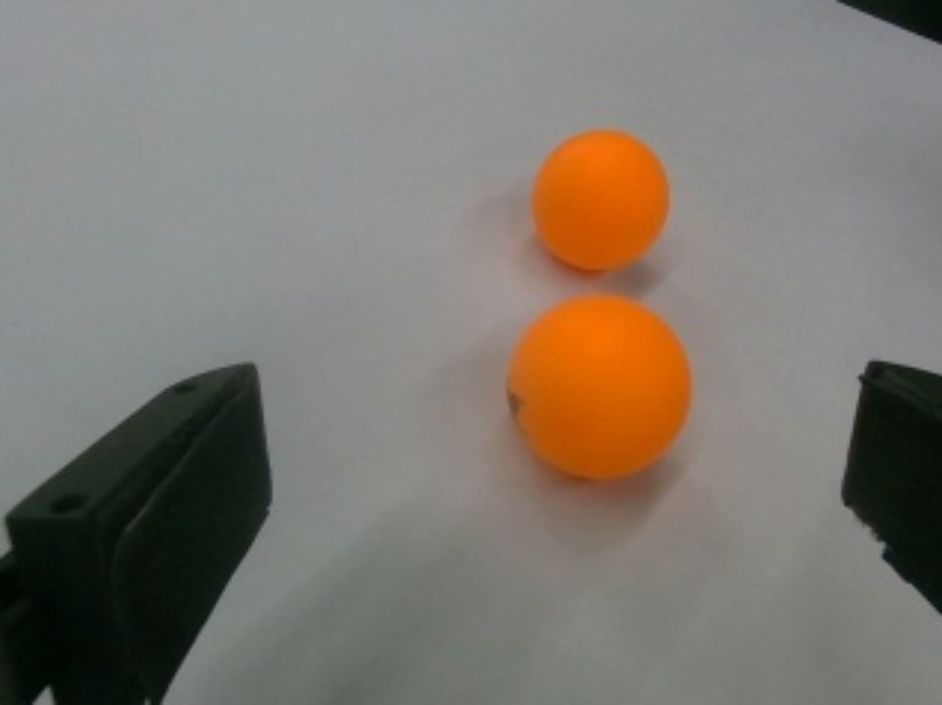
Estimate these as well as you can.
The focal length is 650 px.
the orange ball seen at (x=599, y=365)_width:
4 centimeters
